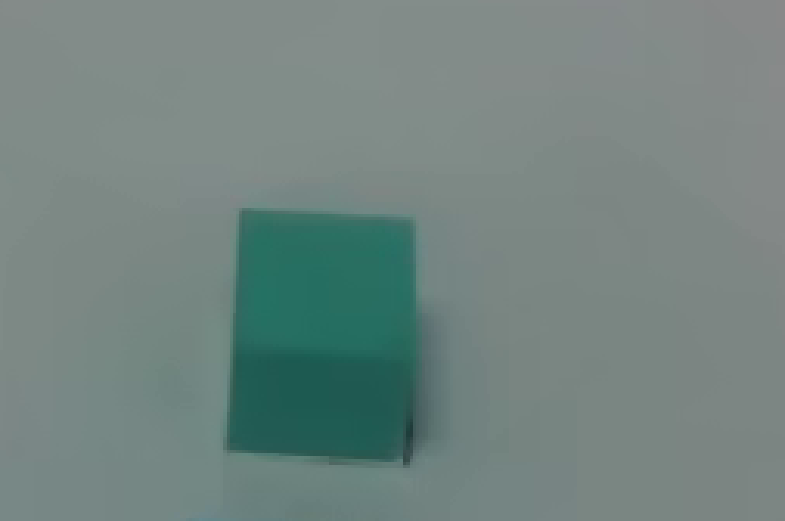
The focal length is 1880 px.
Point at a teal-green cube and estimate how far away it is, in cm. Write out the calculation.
Location: (321, 382)
Opposite edges: (317, 457), (332, 216)
Span in pixels = √((332 − 317)² + (457 − 216)²) = 241 px
Actual span ≈ 5.5 cm
Depth = focal length × actual span / span in pixels = 1880 × 5.5 / 241 = 42.9 cm
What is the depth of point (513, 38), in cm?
52.5
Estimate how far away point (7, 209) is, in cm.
47.8
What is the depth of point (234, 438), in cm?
43.1
